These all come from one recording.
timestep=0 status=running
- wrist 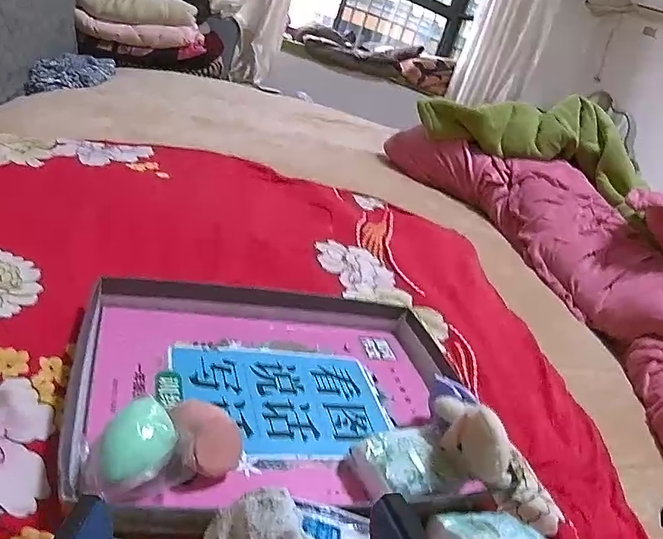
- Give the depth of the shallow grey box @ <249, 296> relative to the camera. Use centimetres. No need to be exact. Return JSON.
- {"answer_cm": 42}
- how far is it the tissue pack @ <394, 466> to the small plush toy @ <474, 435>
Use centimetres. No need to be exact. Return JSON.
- {"answer_cm": 6}
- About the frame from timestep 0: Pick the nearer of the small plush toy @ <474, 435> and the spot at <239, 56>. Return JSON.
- {"answer": "small plush toy @ <474, 435>"}
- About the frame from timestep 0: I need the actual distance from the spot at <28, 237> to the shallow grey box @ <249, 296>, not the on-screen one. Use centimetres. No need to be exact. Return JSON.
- {"answer_cm": 24}
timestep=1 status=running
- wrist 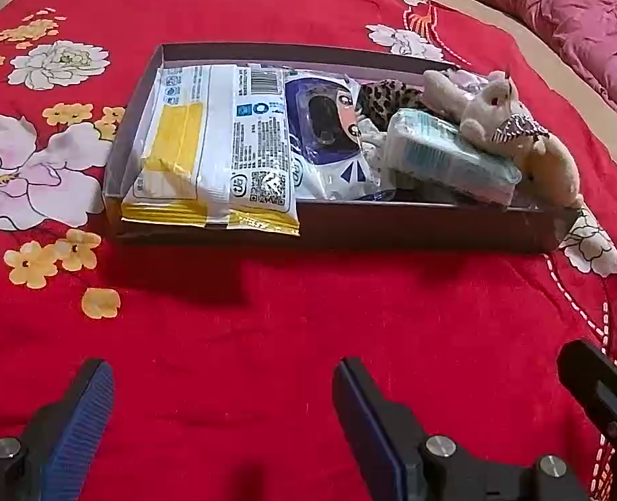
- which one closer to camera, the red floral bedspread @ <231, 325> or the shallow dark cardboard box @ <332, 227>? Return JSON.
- {"answer": "red floral bedspread"}
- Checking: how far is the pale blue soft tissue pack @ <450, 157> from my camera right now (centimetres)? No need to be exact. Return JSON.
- {"answer_cm": 21}
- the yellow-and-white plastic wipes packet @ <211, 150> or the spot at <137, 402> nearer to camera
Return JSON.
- {"answer": "spot at <137, 402>"}
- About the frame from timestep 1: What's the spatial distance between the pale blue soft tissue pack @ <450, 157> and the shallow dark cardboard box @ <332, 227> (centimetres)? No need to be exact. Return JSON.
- {"answer_cm": 7}
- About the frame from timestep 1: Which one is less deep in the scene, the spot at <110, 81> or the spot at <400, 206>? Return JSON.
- {"answer": "spot at <400, 206>"}
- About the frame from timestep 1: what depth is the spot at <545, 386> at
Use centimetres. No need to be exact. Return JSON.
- {"answer_cm": 20}
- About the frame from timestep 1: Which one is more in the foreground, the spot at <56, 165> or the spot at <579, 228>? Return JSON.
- {"answer": "spot at <56, 165>"}
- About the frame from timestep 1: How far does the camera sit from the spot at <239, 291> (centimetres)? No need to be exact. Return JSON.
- {"answer_cm": 20}
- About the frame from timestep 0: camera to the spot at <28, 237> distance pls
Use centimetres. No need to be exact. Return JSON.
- {"answer_cm": 41}
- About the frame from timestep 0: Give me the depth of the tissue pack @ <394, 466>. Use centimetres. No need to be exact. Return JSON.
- {"answer_cm": 28}
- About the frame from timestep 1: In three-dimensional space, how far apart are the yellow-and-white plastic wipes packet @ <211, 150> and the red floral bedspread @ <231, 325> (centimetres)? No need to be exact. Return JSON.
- {"answer_cm": 8}
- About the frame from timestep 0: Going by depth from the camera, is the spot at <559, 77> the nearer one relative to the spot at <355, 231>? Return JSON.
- {"answer": false}
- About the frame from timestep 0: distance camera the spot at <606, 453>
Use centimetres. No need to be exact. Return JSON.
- {"answer_cm": 44}
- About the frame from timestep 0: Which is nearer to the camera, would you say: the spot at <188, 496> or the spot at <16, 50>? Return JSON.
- {"answer": "spot at <188, 496>"}
